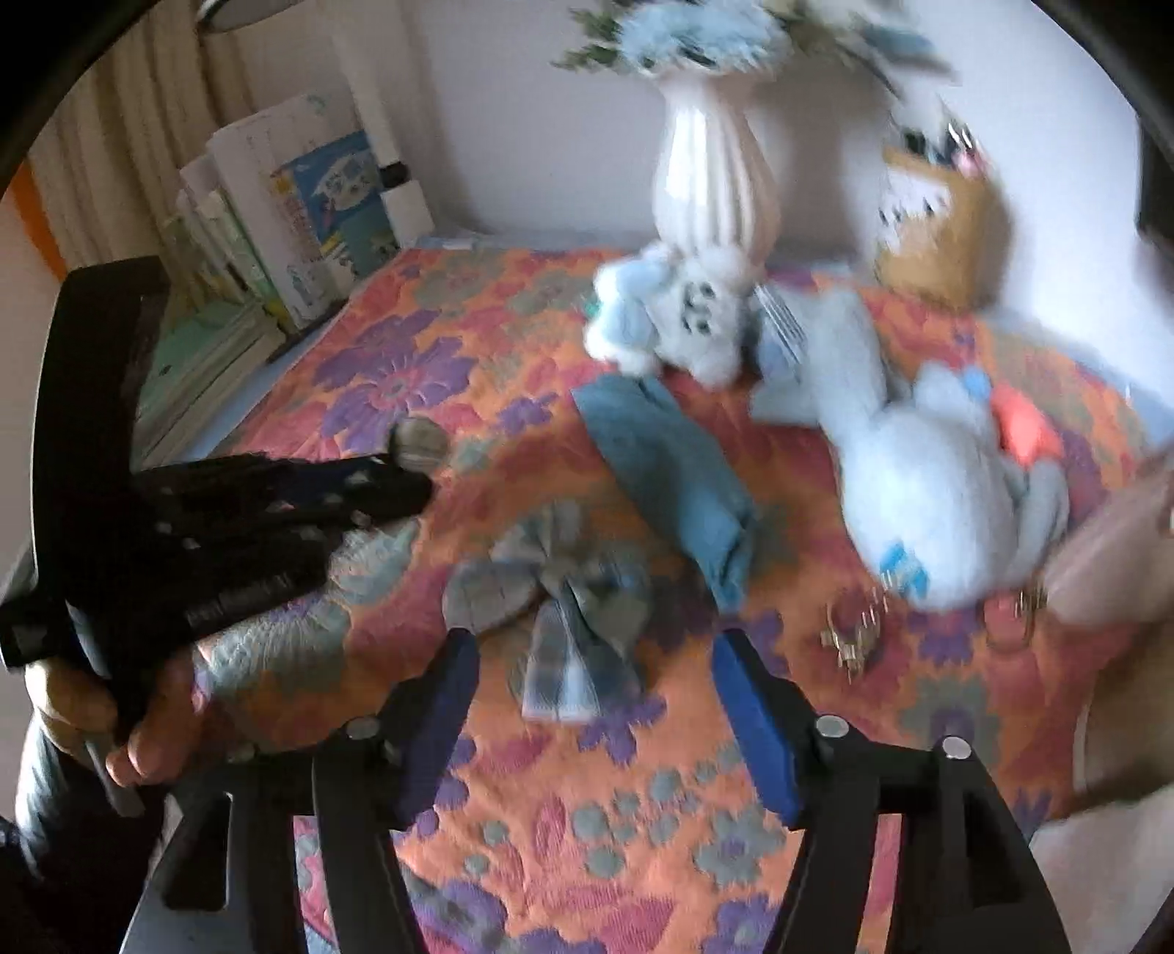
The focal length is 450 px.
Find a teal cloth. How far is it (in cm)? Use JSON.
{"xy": [671, 469], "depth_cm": 16.2}
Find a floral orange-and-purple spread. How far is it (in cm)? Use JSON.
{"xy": [660, 828], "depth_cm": 10.8}
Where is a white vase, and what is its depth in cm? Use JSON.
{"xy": [715, 185], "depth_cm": 22.3}
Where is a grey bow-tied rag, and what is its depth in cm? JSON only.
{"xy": [566, 607], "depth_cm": 14.0}
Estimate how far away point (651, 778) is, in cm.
11.8
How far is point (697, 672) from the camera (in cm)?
13.6
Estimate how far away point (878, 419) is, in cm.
12.0
